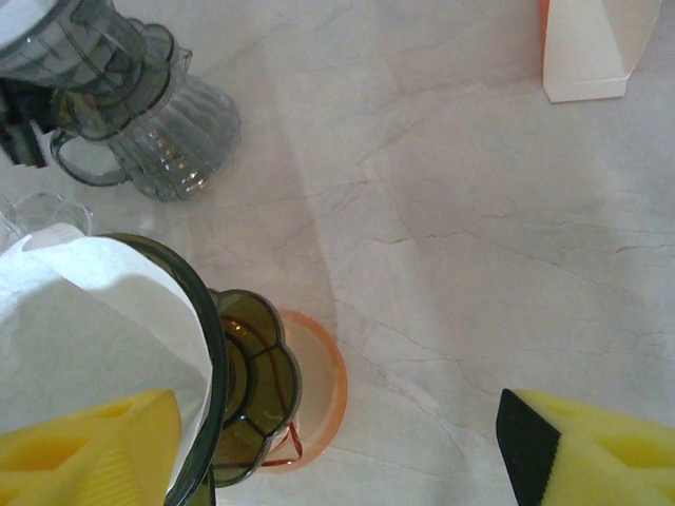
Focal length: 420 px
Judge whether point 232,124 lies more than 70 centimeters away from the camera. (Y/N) N
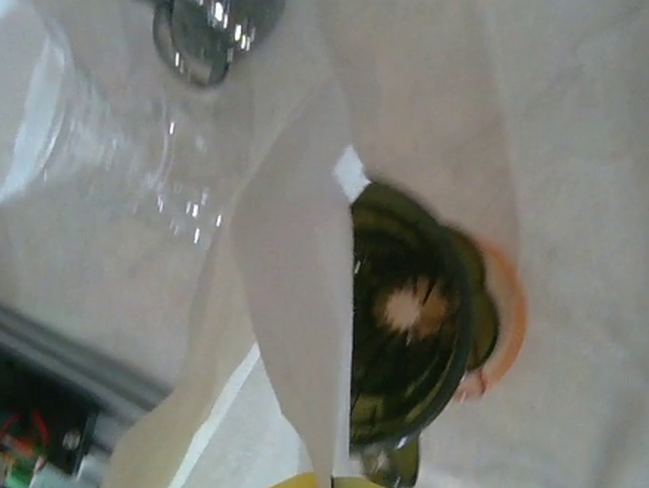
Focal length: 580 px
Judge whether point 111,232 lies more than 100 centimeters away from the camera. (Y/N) N
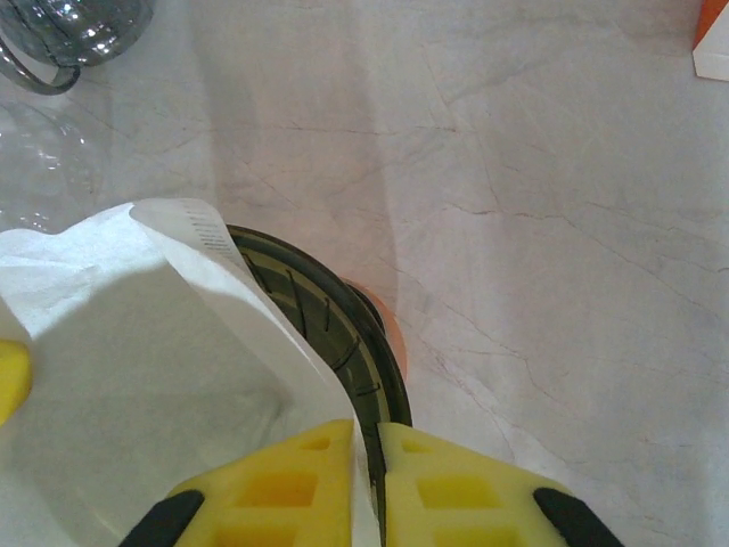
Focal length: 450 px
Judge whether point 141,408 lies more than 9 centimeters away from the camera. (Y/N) Y
